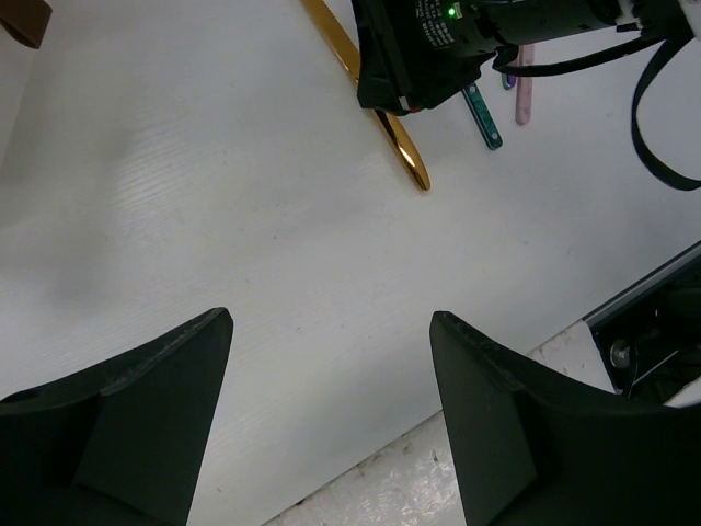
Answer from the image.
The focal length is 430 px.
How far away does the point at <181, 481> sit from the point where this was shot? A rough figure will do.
About 4 in.

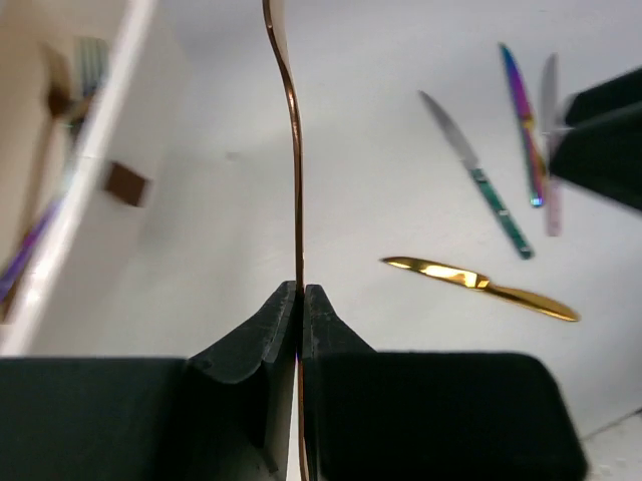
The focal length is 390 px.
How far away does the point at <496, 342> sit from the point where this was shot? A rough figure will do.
About 16 in.

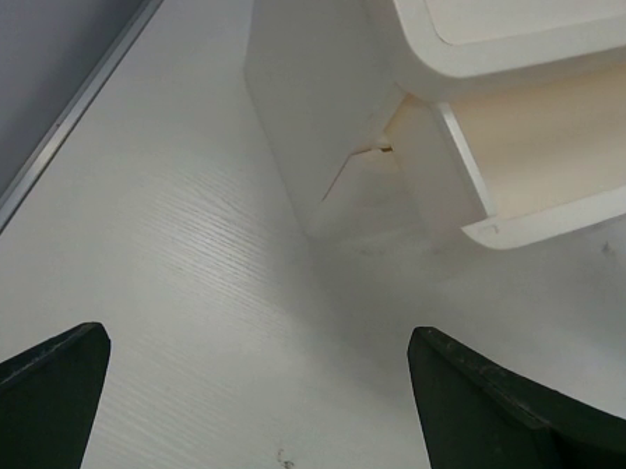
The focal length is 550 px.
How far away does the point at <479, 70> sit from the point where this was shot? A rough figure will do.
About 10 in.

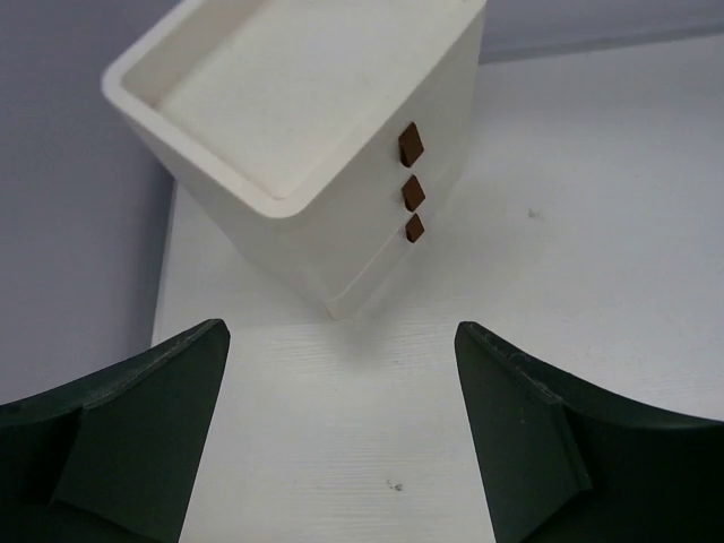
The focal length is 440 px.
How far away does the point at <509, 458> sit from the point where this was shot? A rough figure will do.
About 4 in.

